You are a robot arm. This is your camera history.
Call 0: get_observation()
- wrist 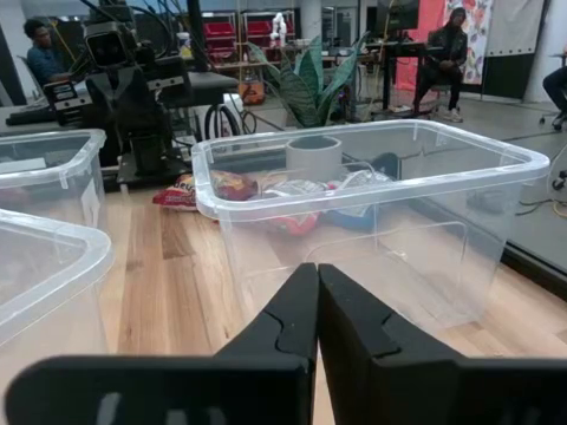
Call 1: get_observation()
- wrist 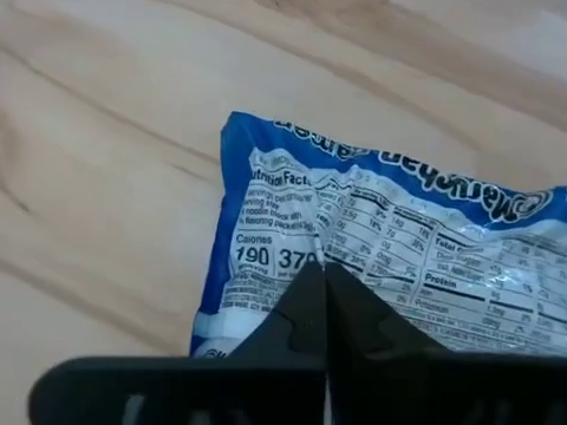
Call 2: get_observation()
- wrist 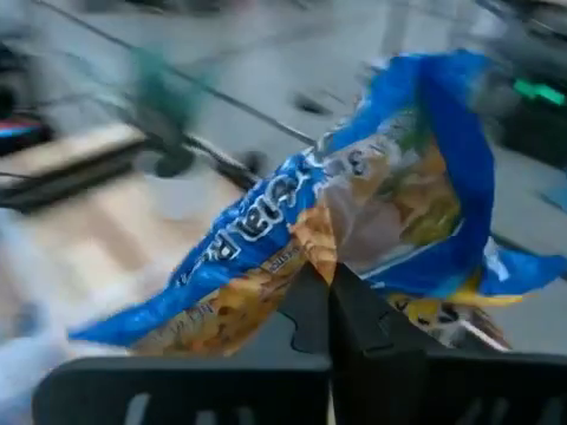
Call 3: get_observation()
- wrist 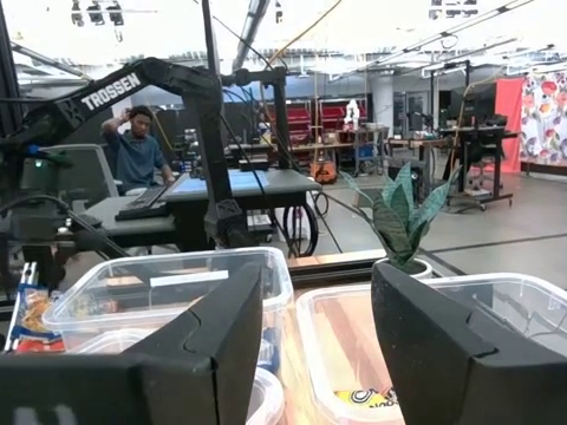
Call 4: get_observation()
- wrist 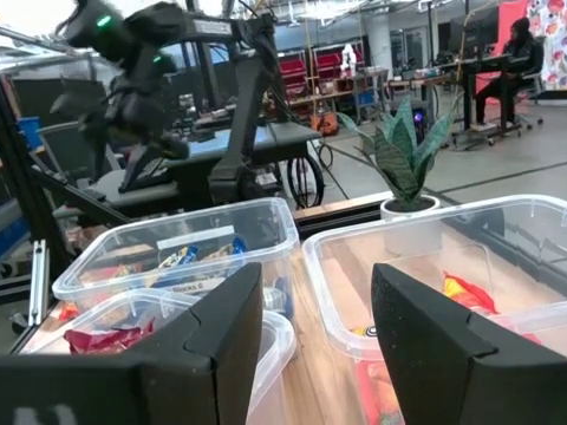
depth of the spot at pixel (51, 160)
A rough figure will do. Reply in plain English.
The distance from the camera to the spot at pixel (51, 160) is 250 cm.
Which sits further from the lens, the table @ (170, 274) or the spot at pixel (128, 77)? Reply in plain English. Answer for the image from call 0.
Depth comparison of the spot at pixel (128, 77) and the table @ (170, 274): the farther is the spot at pixel (128, 77).
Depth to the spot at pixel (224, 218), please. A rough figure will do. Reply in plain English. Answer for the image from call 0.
The range from the camera to the spot at pixel (224, 218) is 22 cm.
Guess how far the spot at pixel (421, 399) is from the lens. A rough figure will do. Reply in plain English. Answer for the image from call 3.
The spot at pixel (421, 399) lies at roughly 8 cm from the camera.
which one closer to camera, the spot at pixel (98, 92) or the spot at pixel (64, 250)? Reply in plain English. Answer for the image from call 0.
Comparing how far the spot at pixel (98, 92) and the spot at pixel (64, 250) are from the camera, the nearer is the spot at pixel (64, 250).
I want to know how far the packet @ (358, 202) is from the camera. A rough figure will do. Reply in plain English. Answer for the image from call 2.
The packet @ (358, 202) lies at roughly 11 cm from the camera.
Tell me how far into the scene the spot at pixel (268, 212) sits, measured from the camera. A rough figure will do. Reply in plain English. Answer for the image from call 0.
The distance from the camera to the spot at pixel (268, 212) is 22 cm.
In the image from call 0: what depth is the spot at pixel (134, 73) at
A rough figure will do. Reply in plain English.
The picture puts the spot at pixel (134, 73) at a depth of 52 cm.
